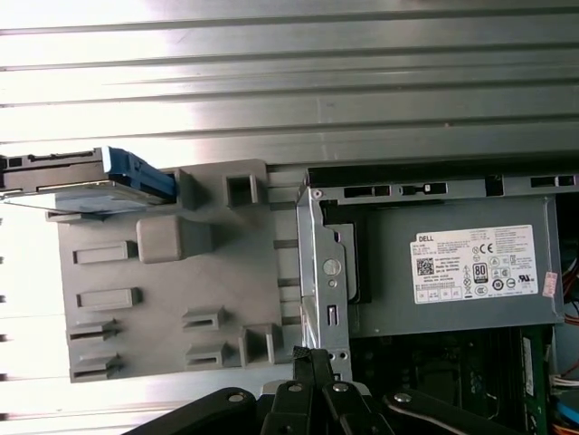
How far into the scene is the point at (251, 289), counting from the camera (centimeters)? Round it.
approximately 36 centimeters
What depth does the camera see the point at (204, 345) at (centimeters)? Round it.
approximately 36 centimeters
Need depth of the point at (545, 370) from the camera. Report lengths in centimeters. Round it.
approximately 33 centimeters
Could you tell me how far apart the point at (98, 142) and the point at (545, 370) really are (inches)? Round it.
approximately 19 inches
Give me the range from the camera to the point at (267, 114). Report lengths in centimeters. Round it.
approximately 37 centimeters
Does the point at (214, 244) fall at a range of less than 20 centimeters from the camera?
no
